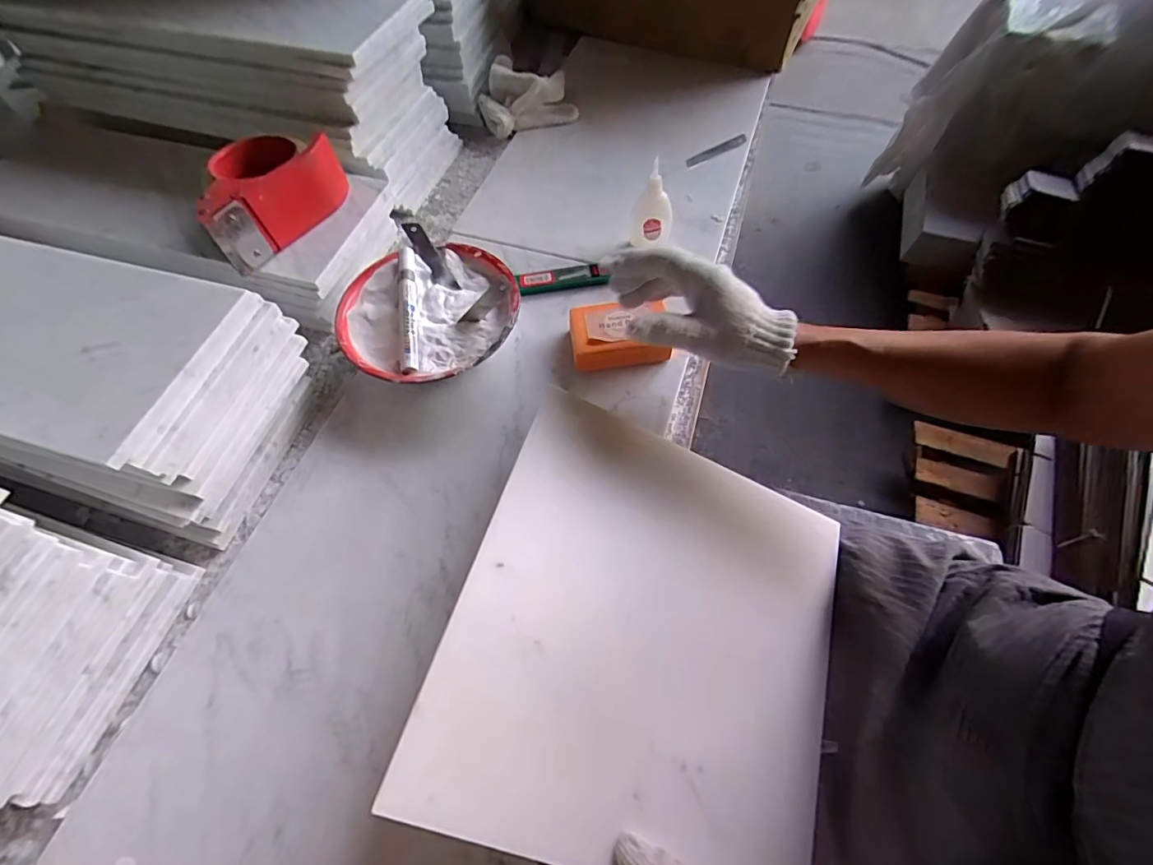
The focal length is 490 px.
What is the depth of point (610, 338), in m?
0.459
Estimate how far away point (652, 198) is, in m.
0.512
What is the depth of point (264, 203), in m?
0.443
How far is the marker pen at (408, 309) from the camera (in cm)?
46.1
